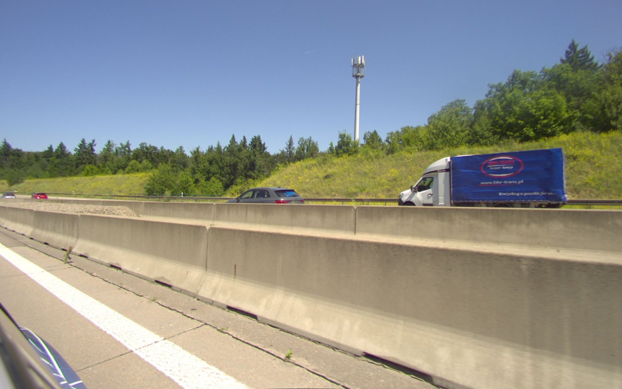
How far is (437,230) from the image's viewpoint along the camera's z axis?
6499 millimetres

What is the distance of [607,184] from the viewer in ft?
39.6

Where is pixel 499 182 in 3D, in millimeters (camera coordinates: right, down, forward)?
(8590, -457, 14376)

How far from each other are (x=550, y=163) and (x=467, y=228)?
10.0 m

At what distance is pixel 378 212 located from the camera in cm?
733

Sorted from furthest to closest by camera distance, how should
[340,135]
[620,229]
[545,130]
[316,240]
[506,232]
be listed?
[340,135] > [545,130] > [316,240] > [506,232] > [620,229]

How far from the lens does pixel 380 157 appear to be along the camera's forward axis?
36.6 metres

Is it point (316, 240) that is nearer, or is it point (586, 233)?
point (586, 233)

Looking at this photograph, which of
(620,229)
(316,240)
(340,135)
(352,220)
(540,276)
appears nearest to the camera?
(540,276)

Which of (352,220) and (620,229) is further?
(352,220)

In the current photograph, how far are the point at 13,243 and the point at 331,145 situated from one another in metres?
41.0

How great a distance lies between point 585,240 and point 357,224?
4172mm

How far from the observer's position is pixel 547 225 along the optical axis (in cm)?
534

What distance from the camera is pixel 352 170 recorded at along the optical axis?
36.8 metres

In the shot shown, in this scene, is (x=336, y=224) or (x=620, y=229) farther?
(x=336, y=224)

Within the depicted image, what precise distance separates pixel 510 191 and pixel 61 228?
16.7 meters

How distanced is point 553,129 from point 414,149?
12071 millimetres

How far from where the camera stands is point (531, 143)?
89.3 feet

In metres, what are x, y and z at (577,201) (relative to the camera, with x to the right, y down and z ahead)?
(10.61, 0.30, 12.64)

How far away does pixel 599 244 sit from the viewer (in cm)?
494

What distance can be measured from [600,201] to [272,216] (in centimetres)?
1241

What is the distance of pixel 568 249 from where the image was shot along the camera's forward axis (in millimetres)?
5177

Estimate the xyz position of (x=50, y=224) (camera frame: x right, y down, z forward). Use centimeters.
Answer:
(-809, 96, 1023)
